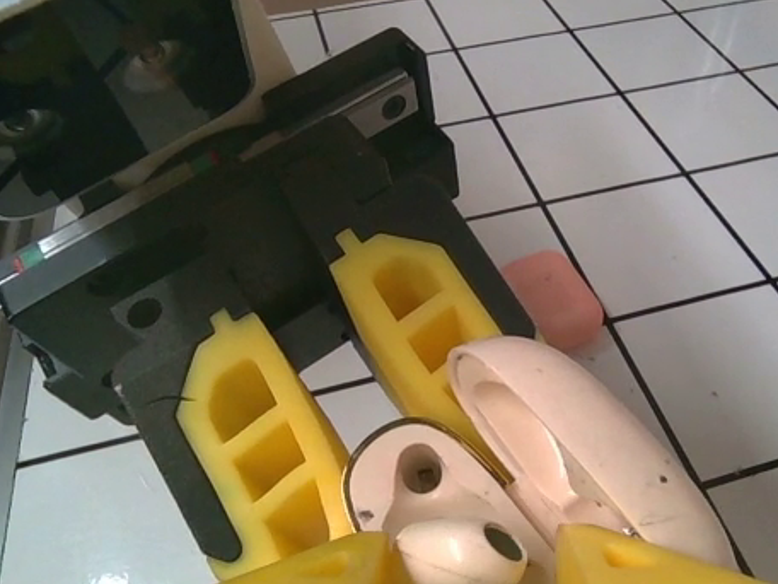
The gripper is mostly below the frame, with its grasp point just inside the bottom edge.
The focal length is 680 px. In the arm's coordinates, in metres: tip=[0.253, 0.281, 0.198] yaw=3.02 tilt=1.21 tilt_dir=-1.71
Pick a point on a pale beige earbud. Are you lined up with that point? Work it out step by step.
Pale beige earbud: pixel (459, 562)
Spot straight below the gripper: (471, 563)
Offset right in the image ≈ -0.002 m
Offset up in the image ≈ -0.002 m
Image right, in the arm's axes = (cos(yaw), sin(yaw)) = (cos(3.02), sin(3.02)) = (-0.993, 0.121)
Image up, in the arm's axes = (-sin(yaw), cos(yaw)) = (-0.121, -0.993)
Move = offset right × image right + offset up × image up = -0.002 × (-0.993, 0.121) + (-0.002) × (-0.121, -0.993) = (0.002, 0.002) m
Target = tip + move = (0.253, 0.281) + (0.002, 0.002) = (0.255, 0.283) m
Distance to move = √(0.002² + 0.002²) = 0.003 m
Lined up (within 0.02 m)? 0.003 < 0.02, so yes
